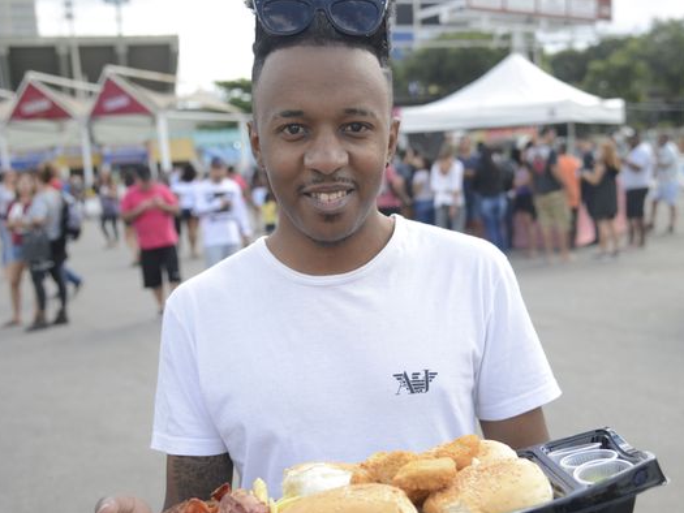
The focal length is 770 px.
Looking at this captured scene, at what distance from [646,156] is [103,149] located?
43.8m

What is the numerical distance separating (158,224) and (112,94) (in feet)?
51.6

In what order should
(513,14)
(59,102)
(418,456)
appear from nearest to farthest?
(418,456)
(59,102)
(513,14)

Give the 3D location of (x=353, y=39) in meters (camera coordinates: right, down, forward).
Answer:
(0.02, -0.44, 1.57)

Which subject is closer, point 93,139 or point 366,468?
point 366,468

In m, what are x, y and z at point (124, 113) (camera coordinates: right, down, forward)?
(-6.47, -4.26, 23.66)

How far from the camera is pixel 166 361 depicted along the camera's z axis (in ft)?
5.48

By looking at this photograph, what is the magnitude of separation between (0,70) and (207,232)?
195 ft

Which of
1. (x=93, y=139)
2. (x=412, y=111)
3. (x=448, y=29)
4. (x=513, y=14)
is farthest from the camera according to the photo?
(x=448, y=29)

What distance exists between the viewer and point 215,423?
163 cm

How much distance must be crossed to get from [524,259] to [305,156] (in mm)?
11828

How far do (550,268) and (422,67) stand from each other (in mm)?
50097

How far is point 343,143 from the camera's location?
5.02 ft

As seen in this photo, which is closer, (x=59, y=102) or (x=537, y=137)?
(x=537, y=137)

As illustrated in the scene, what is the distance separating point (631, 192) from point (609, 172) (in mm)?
834

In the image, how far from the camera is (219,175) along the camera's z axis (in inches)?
404

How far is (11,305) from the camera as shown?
11888 mm

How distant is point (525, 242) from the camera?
1380 centimetres

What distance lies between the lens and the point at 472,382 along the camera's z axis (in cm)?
161

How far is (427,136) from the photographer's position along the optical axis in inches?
1313

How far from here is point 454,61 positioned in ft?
190

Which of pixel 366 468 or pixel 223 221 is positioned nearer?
pixel 366 468

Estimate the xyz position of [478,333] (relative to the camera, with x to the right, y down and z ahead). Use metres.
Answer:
(0.29, 0.16, 1.62)
